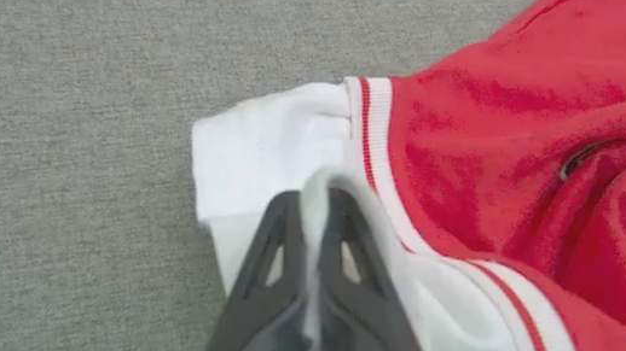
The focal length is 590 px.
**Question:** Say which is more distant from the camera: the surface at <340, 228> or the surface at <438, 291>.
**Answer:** surface at <438, 291>

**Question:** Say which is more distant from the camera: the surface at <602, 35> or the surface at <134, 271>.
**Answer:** surface at <602, 35>

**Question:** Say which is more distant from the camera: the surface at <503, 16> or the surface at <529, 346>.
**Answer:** surface at <503, 16>

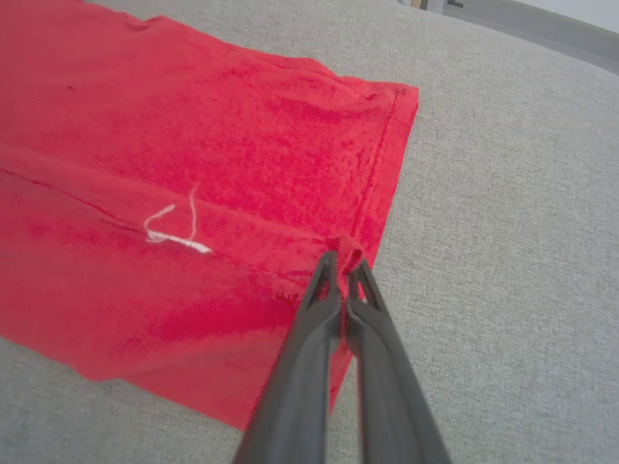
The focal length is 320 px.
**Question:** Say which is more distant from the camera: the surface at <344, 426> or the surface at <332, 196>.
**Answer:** surface at <332, 196>

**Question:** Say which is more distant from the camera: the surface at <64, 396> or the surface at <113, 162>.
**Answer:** surface at <113, 162>

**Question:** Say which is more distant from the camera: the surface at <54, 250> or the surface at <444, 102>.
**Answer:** surface at <444, 102>

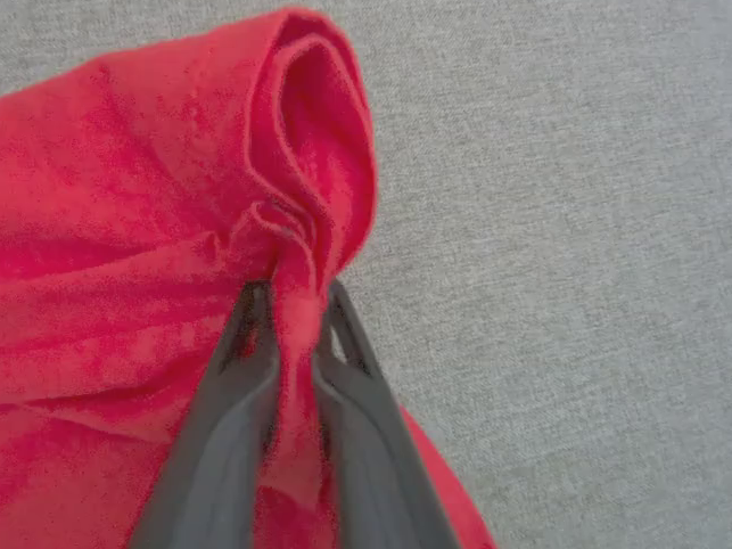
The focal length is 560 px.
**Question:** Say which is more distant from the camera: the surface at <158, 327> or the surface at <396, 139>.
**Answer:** surface at <396, 139>

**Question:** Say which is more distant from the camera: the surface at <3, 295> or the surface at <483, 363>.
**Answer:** surface at <483, 363>

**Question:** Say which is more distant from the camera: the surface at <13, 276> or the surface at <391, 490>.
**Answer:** surface at <13, 276>

